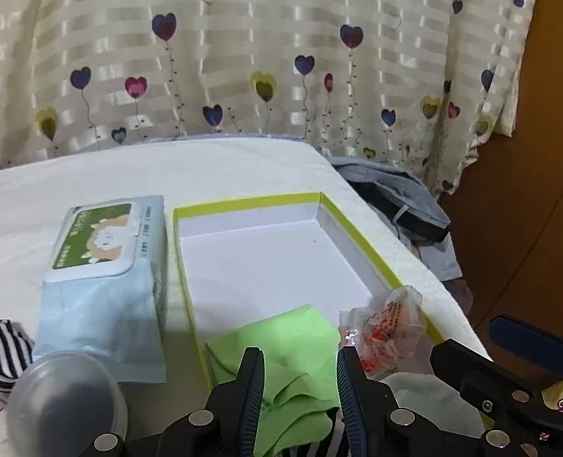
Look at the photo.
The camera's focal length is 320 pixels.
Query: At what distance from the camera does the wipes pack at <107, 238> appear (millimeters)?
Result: About 188 mm.
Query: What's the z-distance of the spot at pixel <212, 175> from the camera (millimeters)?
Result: About 407 mm.
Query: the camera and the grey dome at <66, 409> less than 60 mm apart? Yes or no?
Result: No.
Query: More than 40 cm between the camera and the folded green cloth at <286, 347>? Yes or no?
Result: No.
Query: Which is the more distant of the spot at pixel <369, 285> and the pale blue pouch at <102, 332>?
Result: The spot at pixel <369, 285>.
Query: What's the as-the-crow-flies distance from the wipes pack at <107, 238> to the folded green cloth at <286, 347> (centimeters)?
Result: About 13.9 cm.
